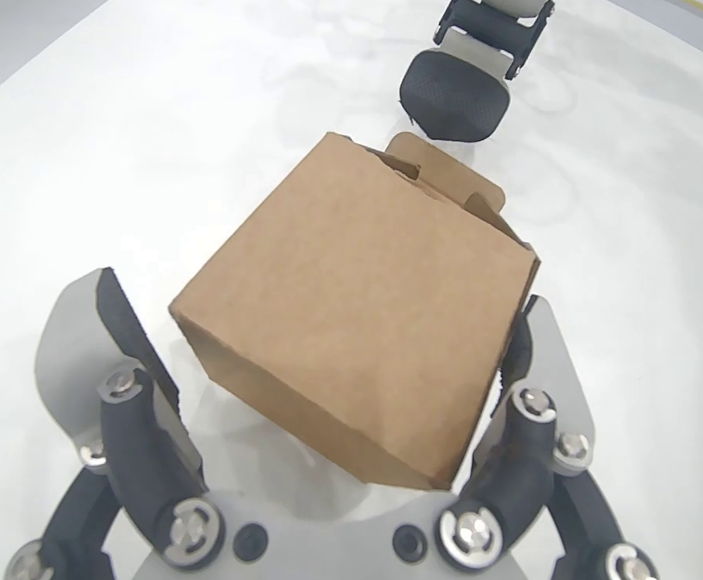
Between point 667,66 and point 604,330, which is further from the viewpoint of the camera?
point 667,66

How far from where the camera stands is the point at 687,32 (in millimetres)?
1868

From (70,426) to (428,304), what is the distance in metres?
0.089

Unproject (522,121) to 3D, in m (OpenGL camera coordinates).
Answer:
(0.132, 0.130, -0.286)

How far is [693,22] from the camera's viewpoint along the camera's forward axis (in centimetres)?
196.2

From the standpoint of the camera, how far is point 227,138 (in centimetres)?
21.7

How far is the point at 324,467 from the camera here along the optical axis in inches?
6.03

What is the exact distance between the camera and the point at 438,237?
0.370ft

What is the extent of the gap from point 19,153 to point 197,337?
0.188 metres

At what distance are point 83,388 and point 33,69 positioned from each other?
0.836ft

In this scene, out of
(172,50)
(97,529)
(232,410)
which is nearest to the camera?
(97,529)

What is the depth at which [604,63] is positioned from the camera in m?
0.358

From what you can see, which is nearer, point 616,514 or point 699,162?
point 616,514

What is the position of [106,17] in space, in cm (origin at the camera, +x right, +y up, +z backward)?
(-17.6, 19.6, -24.3)

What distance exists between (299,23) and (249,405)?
287mm

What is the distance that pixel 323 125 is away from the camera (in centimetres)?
23.8

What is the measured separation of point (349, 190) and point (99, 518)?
10.3 centimetres

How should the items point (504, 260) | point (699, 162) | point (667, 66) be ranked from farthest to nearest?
point (667, 66) → point (699, 162) → point (504, 260)

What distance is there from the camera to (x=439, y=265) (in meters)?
0.109

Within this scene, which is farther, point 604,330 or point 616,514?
point 604,330

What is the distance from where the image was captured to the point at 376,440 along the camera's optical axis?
8.9 cm

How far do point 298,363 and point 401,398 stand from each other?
27 millimetres

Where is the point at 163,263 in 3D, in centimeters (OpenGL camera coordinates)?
(-9.1, 1.3, -17.6)
